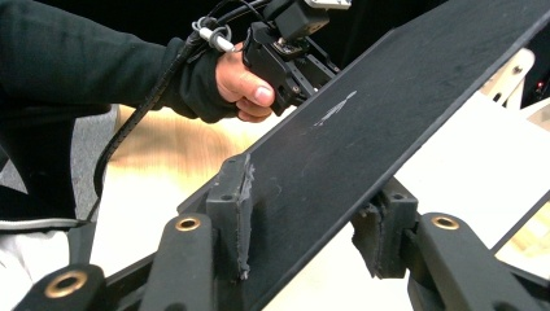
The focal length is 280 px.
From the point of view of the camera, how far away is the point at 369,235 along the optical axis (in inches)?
3.04

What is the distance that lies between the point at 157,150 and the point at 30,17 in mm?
182

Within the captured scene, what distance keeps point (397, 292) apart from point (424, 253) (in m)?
0.243

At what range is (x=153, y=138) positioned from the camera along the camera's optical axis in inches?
15.37

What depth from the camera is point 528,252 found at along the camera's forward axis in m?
0.318

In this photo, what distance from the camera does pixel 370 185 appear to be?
0.070m

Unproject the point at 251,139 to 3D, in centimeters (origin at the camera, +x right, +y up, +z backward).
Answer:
(-3.4, 2.5, -41.6)

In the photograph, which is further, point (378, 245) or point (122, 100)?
point (122, 100)

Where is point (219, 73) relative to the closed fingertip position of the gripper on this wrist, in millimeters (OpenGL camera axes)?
(-60, 87, -153)

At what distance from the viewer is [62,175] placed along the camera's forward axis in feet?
1.504

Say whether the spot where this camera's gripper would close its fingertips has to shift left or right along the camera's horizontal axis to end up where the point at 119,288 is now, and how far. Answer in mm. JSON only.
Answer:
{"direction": "left", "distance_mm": 43}

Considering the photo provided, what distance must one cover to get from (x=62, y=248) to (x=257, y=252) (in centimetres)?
35.0

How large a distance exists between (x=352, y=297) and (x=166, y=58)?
0.301 meters

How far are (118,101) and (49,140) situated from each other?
0.563 feet

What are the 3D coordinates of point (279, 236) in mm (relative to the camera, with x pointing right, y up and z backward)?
(2, -23, -80)

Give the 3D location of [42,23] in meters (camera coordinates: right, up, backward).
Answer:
(-0.225, 0.129, -0.272)

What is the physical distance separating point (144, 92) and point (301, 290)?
26.4cm

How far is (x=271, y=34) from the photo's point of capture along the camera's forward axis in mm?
243

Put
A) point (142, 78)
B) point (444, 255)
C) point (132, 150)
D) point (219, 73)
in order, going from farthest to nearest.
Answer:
point (132, 150), point (142, 78), point (219, 73), point (444, 255)

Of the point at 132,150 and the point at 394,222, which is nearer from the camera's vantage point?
the point at 394,222

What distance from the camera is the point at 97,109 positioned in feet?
1.304

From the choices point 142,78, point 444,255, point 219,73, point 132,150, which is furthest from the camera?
point 132,150

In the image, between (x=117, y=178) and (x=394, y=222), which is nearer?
(x=394, y=222)

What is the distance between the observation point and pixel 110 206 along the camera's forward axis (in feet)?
0.984

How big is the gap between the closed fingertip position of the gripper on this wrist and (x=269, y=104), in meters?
0.136

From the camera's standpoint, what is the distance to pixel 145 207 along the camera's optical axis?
304 millimetres

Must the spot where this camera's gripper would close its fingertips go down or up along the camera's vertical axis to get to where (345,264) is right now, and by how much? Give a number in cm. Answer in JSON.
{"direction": "down", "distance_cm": 10.0}
